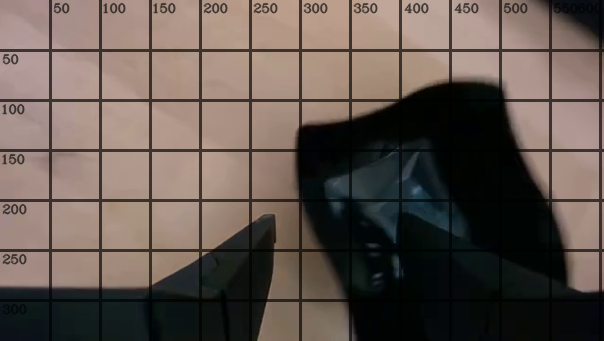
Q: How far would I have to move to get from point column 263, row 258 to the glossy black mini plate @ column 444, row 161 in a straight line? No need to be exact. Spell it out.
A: Eight centimetres
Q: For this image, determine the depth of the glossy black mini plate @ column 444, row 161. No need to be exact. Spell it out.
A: Twelve centimetres
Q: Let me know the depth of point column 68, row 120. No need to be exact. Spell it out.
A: Twelve centimetres
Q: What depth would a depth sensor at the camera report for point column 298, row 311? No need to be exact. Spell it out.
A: Twelve centimetres
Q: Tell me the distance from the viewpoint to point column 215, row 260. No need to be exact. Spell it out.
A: Seven centimetres
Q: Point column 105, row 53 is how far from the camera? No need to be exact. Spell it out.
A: Thirteen centimetres
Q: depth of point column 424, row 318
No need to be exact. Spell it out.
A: Nine centimetres
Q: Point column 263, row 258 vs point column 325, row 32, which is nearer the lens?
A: Point column 263, row 258
